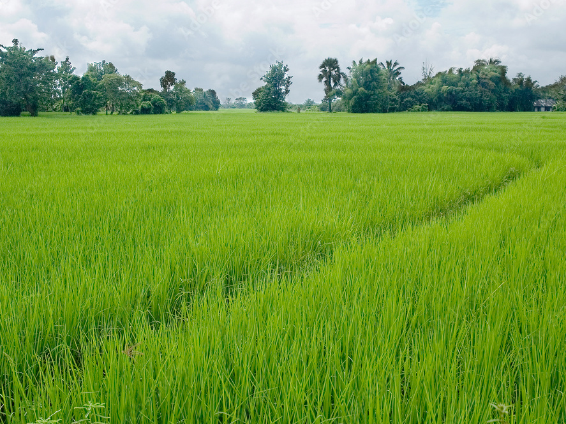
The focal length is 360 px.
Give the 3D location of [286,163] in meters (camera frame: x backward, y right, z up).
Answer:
(-4.98, 0.05, 0.67)

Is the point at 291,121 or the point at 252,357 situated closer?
the point at 252,357

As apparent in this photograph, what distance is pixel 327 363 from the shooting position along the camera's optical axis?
100cm

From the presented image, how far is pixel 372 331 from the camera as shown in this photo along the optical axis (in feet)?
3.72

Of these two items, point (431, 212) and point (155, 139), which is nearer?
point (431, 212)

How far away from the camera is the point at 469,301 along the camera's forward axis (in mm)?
1444

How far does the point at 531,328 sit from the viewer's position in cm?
120

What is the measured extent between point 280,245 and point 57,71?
3762cm

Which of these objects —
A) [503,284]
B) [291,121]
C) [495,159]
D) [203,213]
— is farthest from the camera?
[291,121]

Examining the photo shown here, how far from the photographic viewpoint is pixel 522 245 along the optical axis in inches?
75.3

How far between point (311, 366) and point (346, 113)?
1939 inches

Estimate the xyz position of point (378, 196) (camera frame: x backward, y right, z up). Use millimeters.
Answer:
(-3214, 852, 143)

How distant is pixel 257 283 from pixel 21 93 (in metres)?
34.9

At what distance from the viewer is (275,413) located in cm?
84

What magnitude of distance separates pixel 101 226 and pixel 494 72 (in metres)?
59.3

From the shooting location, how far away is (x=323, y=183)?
3775 millimetres

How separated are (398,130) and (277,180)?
1041cm

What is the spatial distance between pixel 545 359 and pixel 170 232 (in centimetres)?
187

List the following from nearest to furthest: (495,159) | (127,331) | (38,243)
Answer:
(127,331), (38,243), (495,159)

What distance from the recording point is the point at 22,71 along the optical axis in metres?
28.0

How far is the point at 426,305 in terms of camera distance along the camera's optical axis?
1.40m

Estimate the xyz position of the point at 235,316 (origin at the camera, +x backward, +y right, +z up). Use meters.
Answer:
(-1.25, -0.17, -0.36)

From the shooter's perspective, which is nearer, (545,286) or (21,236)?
(545,286)
